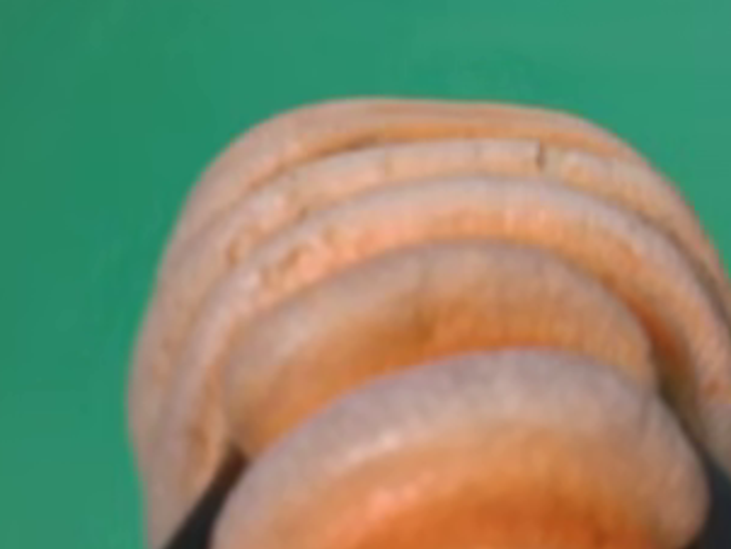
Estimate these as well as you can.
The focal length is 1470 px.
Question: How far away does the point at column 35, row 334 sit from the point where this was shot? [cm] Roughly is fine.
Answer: Roughly 30 cm.

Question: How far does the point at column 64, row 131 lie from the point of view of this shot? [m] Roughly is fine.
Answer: Roughly 0.35 m.

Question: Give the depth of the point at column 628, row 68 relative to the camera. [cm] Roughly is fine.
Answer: Roughly 33 cm.

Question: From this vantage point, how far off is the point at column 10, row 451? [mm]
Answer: Roughly 277 mm.

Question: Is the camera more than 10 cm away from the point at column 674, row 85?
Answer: Yes.

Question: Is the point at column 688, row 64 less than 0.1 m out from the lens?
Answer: No.

